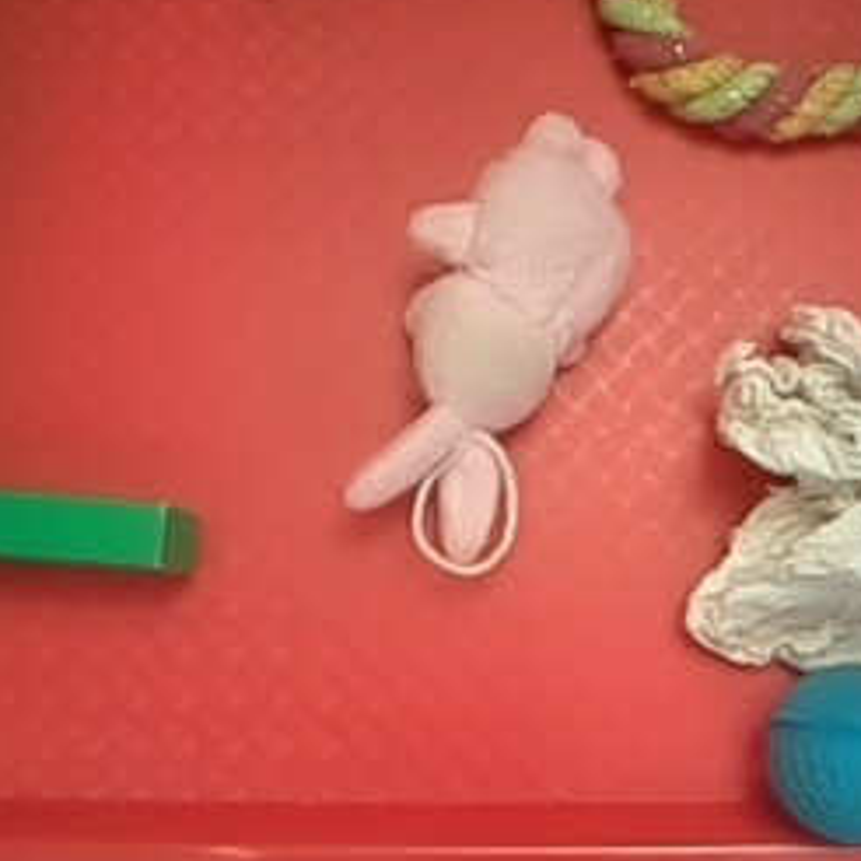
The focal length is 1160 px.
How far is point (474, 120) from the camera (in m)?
0.291
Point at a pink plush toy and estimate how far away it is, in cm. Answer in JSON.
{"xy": [502, 327], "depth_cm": 26.2}
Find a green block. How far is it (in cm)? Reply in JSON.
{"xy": [50, 533], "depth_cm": 25.6}
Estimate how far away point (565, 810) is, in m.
0.280
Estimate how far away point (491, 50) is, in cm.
29.2
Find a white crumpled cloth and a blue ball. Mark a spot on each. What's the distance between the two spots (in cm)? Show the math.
White crumpled cloth: pixel (831, 502), depth ≈ 27.4 cm
Blue ball: pixel (855, 757), depth ≈ 26.6 cm
Gap in the image plane ≈ 5.9 cm
Depth gap = 27.4 - 26.6 = 0.8 cm
Straight-line distance = √(gap in the image plane² + depth gap²) = √(5.9² + 0.8²) = 6.0 cm
